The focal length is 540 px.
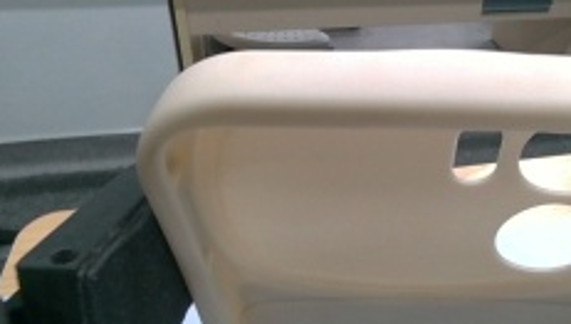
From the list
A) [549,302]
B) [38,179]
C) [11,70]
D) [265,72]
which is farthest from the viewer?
[38,179]

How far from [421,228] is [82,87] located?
142.6 cm

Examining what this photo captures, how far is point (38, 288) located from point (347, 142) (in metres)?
0.041

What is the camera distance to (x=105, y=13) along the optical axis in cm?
129.0

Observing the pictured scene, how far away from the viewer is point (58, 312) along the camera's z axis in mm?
69

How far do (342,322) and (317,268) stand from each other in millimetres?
14

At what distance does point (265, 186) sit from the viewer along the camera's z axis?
0.258 feet

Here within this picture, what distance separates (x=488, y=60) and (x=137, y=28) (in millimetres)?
1342

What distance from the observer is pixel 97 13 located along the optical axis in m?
1.289

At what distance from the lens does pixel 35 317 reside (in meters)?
0.070

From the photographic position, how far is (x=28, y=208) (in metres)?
1.396

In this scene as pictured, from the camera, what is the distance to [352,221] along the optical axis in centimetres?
8.1

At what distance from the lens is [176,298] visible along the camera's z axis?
8.8 centimetres

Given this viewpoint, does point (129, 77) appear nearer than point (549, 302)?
No

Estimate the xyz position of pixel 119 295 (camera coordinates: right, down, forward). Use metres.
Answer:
(-0.021, 0.017, 0.073)

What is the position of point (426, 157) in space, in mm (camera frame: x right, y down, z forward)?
(20, -1, 73)

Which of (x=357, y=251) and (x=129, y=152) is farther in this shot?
(x=129, y=152)

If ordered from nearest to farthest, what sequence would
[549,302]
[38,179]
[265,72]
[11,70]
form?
[265,72] → [549,302] → [11,70] → [38,179]

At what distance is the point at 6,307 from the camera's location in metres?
0.069

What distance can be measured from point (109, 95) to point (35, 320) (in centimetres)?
142.0

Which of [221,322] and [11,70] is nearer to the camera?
[221,322]

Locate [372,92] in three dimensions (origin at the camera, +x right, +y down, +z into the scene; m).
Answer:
(0.010, -0.008, 0.060)
